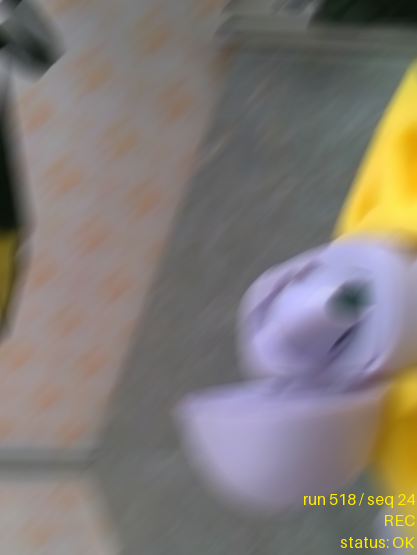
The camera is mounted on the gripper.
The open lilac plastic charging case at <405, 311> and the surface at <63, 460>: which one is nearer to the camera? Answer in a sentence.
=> The open lilac plastic charging case at <405, 311> is in front.
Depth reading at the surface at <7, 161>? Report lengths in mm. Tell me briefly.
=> About 172 mm.
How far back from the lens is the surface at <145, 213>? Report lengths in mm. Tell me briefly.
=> Estimated at 797 mm.
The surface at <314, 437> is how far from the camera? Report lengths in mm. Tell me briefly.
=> Somewhere near 64 mm.
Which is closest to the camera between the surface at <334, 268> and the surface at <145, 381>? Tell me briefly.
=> Should be the surface at <334, 268>.
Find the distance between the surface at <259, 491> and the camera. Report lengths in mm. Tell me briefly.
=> 68 mm from the camera.
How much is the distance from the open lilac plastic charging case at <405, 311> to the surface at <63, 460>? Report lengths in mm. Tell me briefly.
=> Somewhere around 921 mm.
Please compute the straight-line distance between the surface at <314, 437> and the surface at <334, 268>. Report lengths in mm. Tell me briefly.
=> Best guess: 24 mm.
